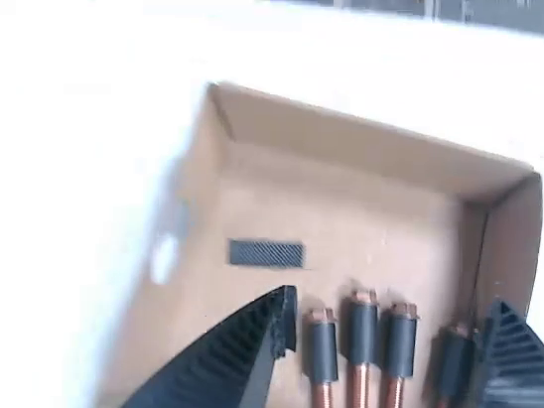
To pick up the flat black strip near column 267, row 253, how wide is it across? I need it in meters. 0.018 meters
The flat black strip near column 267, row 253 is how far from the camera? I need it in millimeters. 295 millimeters
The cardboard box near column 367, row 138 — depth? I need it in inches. 10.5 inches
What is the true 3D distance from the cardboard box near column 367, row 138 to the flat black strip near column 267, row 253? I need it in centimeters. 9.9 centimeters
